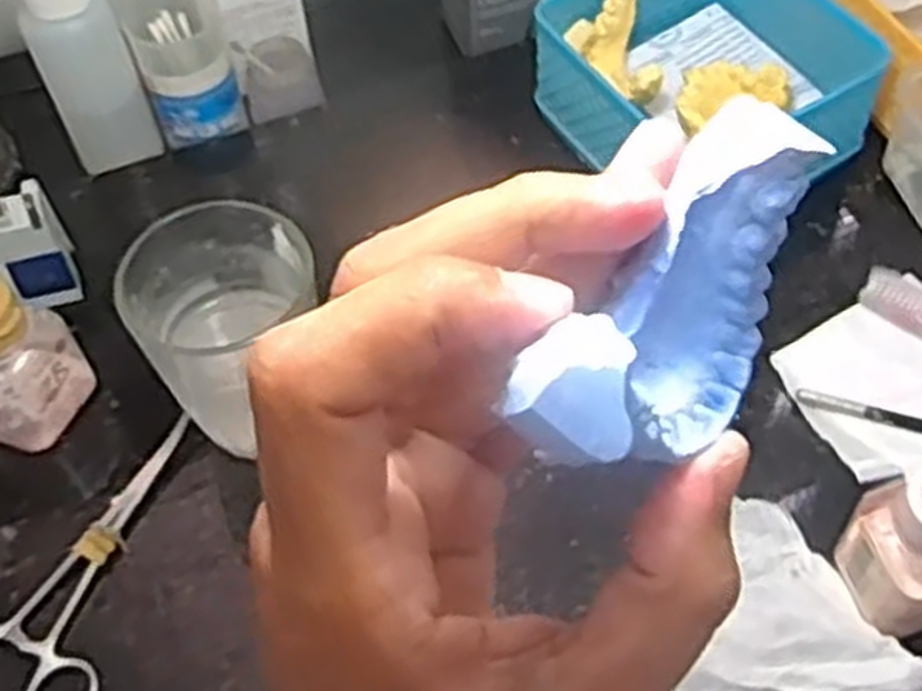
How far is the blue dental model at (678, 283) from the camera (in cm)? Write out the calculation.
Opposite edges: (823, 140), (567, 464)
Actual size ≈ 6.8 cm
Size in the image = √((823 - 567)² + (464 - 140)²) = 413 px
Focal length ≈ 1110 px
Depth = focal length · actual size / size in the image = 1110 · 6.8 / 413 = 18.3 cm
